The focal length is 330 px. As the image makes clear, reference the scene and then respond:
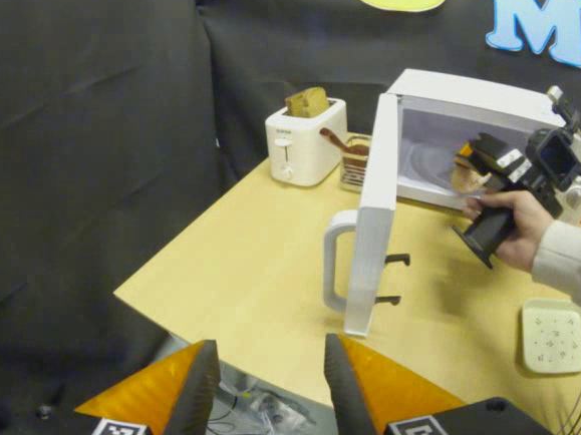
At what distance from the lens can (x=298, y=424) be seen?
41.67 inches

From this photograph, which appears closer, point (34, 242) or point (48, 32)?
point (48, 32)

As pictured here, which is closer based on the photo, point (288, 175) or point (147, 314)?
point (147, 314)

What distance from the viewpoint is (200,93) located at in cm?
104.2

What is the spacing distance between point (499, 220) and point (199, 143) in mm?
1036

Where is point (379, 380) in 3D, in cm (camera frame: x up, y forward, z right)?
(-7.1, 10.5, 3.5)

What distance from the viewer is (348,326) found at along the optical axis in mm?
443

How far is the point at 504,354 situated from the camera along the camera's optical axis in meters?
0.394

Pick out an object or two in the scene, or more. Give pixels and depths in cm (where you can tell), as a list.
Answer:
- door handle (335, 264)
- white toaster (307, 140): 70.5 cm
- small basket (356, 161): 71.3 cm
- white microwave (508, 104): 49.7 cm

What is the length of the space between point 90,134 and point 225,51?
609mm

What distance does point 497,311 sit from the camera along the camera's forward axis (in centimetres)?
45.8

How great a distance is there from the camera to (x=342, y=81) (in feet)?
3.268

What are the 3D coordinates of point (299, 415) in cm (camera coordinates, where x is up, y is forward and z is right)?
(-93.2, 108.7, 5.6)

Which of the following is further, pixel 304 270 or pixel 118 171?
pixel 118 171

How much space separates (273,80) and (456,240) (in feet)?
2.828

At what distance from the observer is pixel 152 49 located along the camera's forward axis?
79.1 centimetres

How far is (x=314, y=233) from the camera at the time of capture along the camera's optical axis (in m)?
0.666

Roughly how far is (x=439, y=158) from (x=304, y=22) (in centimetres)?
66.8
